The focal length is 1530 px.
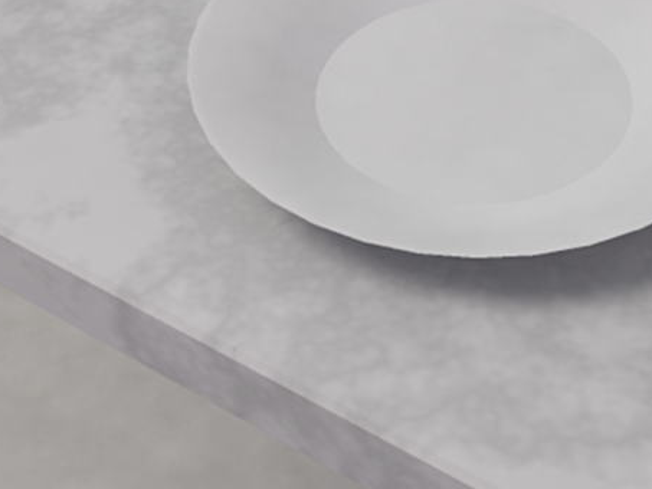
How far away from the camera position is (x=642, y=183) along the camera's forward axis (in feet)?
1.292

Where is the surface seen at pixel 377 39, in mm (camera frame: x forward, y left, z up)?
(454, -15, 61)

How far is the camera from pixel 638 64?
438 millimetres

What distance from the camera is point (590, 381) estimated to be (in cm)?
36.6

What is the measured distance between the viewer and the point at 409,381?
368 mm

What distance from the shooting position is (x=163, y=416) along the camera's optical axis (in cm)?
136.4

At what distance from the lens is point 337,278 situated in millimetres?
393

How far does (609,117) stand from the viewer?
0.426 meters

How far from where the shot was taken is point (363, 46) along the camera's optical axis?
0.452 metres

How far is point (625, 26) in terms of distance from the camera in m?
0.448
